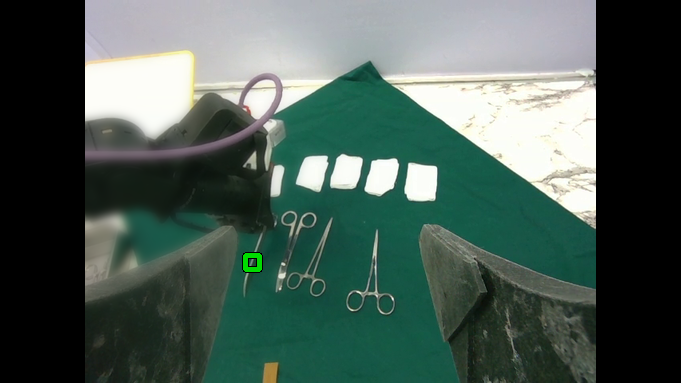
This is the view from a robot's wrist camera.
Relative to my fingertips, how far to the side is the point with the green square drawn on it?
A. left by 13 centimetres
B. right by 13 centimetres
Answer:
A
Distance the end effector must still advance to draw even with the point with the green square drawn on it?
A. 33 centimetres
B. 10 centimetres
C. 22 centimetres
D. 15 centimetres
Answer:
D
